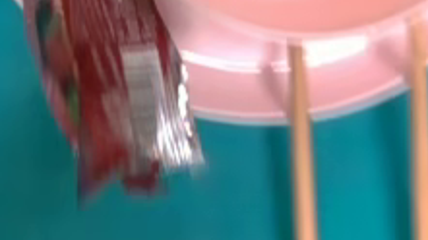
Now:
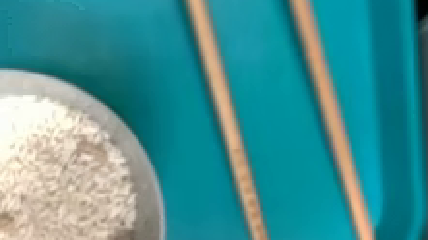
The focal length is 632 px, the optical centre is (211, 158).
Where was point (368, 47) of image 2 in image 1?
out of view
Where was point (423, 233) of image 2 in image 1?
out of view
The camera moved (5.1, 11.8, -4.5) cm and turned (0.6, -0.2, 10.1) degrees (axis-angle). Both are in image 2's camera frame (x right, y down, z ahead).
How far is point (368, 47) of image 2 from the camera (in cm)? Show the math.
Same point in image 1: out of view, so can't triangulate
Depth by eye: about 29.0 cm
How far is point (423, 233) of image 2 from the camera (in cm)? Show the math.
Same point in image 1: out of view, so can't triangulate
Depth by eye: about 29.8 cm
